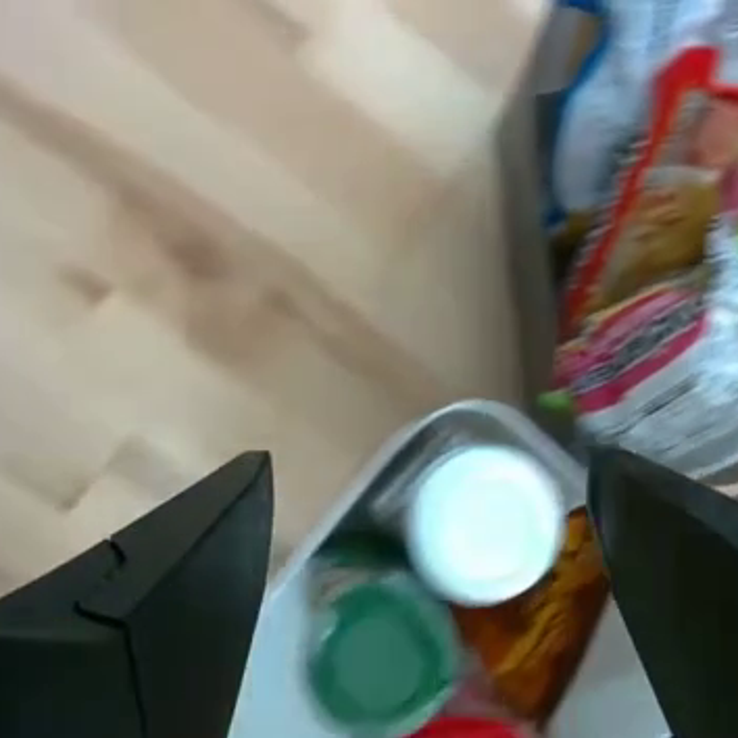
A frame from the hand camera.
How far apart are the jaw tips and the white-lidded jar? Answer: 9.3 centimetres from the fingertips.
